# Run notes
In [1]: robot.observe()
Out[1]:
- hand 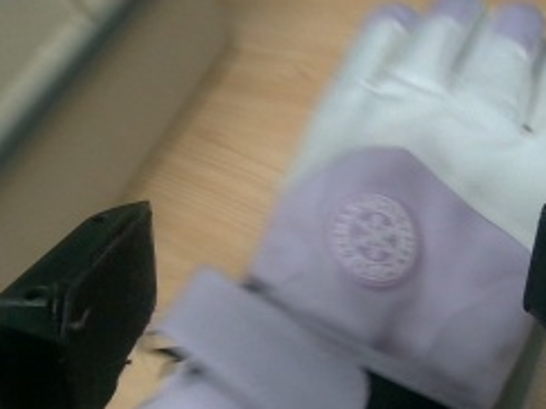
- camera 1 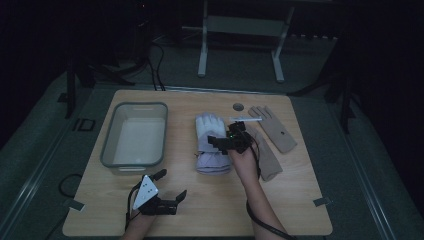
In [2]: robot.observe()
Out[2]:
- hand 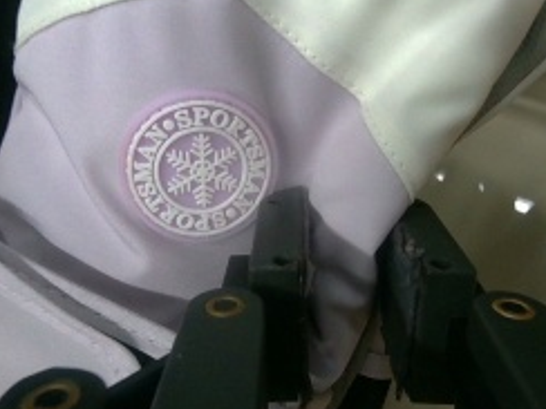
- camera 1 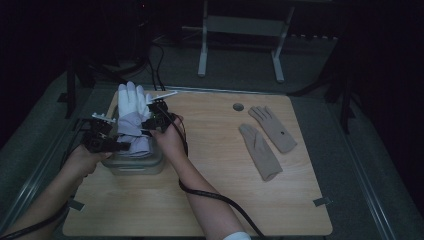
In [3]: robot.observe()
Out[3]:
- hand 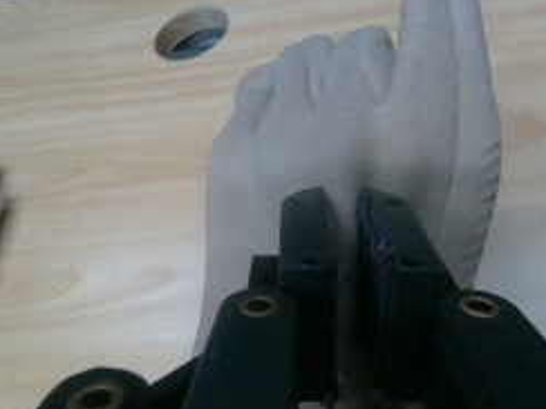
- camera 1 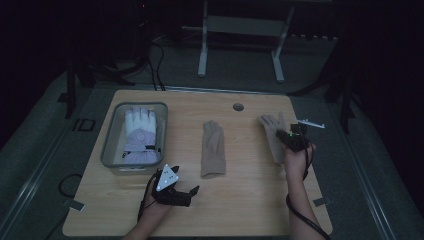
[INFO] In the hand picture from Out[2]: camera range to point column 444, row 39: 76 millimeters
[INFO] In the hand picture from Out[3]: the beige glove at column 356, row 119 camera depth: 115 millimeters
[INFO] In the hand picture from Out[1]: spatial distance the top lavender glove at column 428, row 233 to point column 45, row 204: 183 millimeters
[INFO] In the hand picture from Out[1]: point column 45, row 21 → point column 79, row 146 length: 212 millimeters
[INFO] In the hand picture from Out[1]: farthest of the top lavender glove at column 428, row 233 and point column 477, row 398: the top lavender glove at column 428, row 233
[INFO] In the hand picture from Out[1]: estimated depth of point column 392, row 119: 166 millimeters
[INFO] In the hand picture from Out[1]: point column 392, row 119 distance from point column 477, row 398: 92 millimeters
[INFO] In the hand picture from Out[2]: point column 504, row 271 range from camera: 202 millimeters
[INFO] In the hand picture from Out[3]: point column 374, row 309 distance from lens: 84 millimeters
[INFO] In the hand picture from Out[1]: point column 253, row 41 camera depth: 329 millimeters
